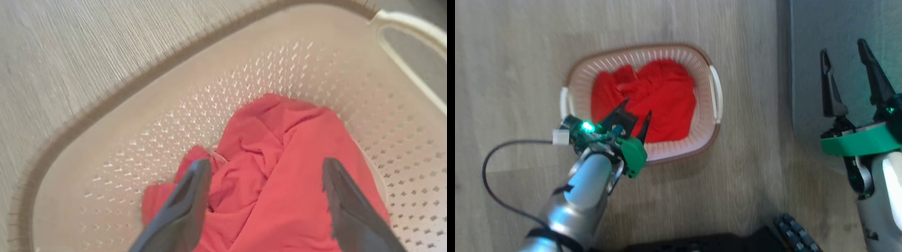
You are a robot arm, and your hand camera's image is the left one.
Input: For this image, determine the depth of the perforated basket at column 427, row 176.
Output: About 21.7 cm.
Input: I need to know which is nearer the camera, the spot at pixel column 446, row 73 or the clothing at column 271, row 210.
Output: The clothing at column 271, row 210.
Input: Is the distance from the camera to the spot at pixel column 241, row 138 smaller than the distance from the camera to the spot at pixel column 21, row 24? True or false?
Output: True.
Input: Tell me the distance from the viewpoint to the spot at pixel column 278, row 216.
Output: About 25.3 cm.
